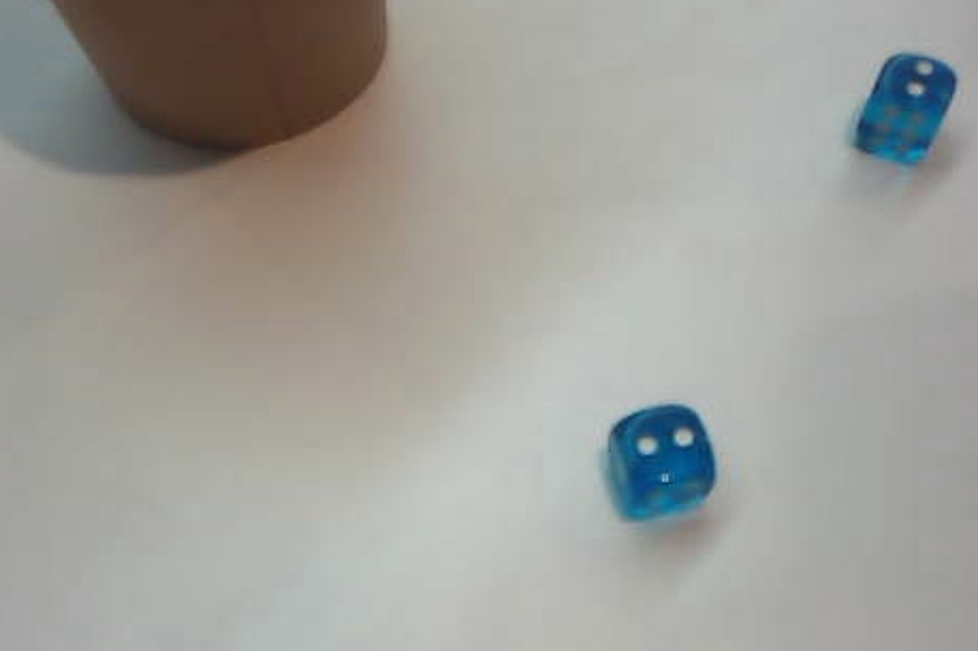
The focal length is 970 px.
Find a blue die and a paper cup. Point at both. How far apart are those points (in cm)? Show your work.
Blue die: at (660, 459), depth ≈ 12.3 cm
Paper cup: at (218, 20), depth ≈ 13.9 cm
Gap in the image plane ≈ 8.7 cm
Depth gap = 13.9 - 12.3 = 1.6 cm
Straight-line distance = sqrt(gap in the image plane^2 + depth gap^2) = sqrt(8.7^2 + 1.6^2) = 8.8 cm
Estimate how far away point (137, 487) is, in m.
0.14
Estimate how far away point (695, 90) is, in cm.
16.6
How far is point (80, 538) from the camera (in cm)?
13.5
